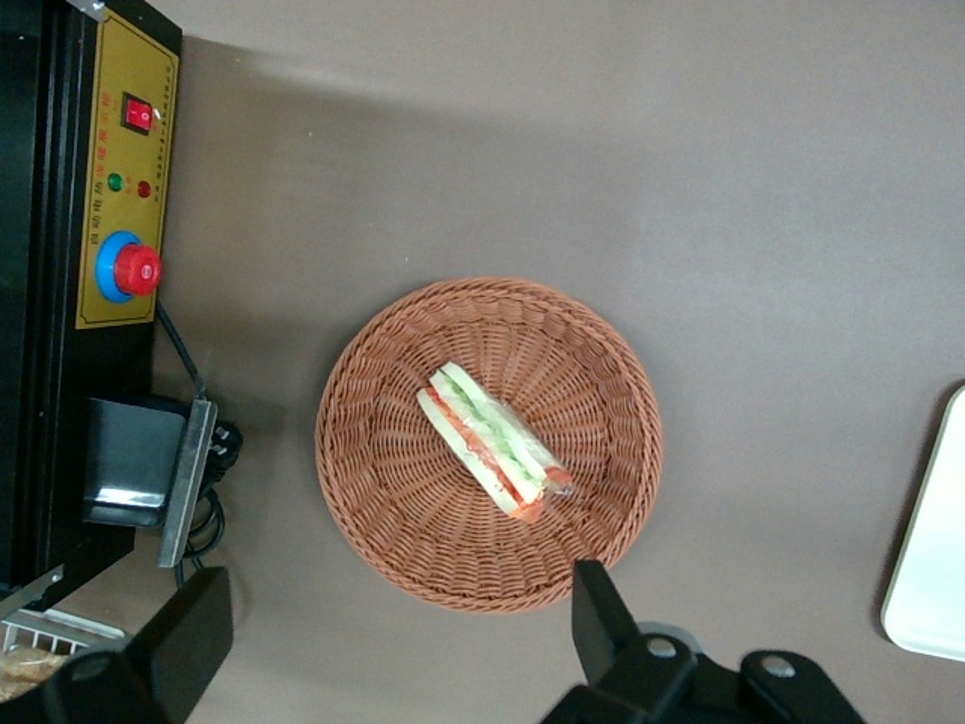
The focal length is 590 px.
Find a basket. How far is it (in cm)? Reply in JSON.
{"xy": [394, 521], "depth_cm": 54.4}
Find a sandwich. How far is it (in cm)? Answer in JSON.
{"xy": [496, 441], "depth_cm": 44.3}
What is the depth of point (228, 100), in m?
0.518
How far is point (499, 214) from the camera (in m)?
0.519
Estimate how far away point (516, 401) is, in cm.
51.7
